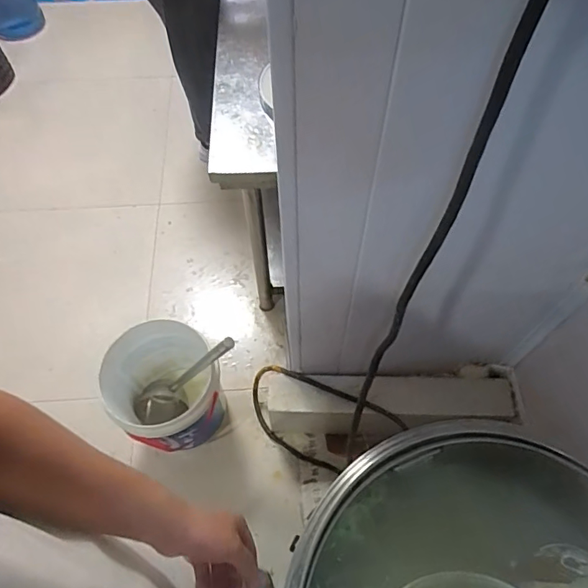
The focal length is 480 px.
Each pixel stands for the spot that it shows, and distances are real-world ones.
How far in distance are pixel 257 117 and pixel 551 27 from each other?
0.739m

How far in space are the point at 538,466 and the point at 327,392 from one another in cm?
62.3

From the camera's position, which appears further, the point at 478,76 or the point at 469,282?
the point at 469,282

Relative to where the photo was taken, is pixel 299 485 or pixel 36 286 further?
pixel 36 286

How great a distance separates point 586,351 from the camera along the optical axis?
99.4 cm

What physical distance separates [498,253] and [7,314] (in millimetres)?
1669

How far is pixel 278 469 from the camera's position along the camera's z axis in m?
1.438

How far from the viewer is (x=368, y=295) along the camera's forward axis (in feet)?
3.304

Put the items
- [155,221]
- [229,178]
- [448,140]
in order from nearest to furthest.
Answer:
[448,140], [229,178], [155,221]

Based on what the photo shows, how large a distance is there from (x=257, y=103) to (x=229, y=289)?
2.690ft

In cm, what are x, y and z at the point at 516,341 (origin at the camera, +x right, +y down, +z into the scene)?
(55.0, 11.8, 116.8)

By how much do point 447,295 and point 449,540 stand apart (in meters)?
0.466

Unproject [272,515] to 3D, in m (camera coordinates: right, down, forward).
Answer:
(-0.062, 0.641, 1.371)

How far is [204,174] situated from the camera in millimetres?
2011

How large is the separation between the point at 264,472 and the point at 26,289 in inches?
44.07

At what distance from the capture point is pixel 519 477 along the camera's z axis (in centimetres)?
77.7

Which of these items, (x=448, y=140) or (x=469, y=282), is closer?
(x=448, y=140)

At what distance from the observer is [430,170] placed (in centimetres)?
63.9

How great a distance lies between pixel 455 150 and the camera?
59.8 cm

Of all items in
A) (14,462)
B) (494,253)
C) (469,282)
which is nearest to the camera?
(14,462)

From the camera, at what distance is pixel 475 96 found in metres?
0.541

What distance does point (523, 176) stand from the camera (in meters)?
0.664

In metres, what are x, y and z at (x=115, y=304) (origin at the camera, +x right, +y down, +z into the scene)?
(-0.655, 0.040, 1.751)
